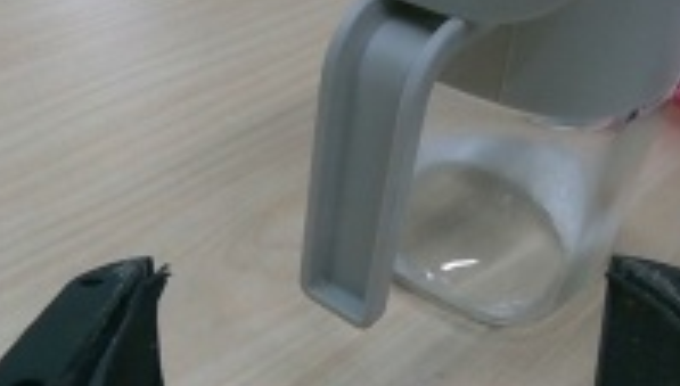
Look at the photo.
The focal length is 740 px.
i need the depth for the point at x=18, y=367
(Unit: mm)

70

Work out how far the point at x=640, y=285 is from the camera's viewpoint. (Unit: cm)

9

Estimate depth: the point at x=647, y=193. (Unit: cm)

26

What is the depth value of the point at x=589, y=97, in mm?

157

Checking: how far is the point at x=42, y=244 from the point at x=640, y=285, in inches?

7

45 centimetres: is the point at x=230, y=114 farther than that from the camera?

no

